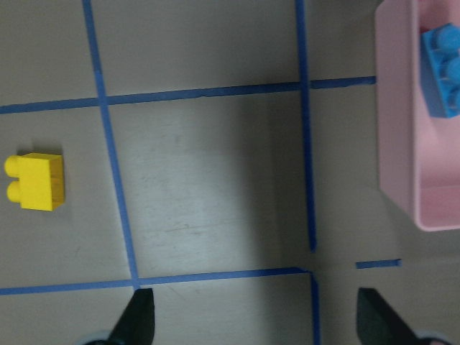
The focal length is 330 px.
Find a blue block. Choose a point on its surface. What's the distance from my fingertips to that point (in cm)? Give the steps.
Where the fingertips would meet: pixel (257, 293), depth ≈ 16.0 cm
Blue block: pixel (440, 66), depth ≈ 34.3 cm
Forward = object depth - fingertip depth = 34.3 - 16.0 = 18.3 cm
Right of the fingertips ≈ 20.2 cm
Down from the fingertips ≈ -16.8 cm
Total distance = √(forward² + right² + down²) = √(18.3² + 20.2² + (-16.8)²) = 32.0 cm
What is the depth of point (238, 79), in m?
0.393
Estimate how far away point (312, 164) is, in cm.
41.5
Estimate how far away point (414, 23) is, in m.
0.289
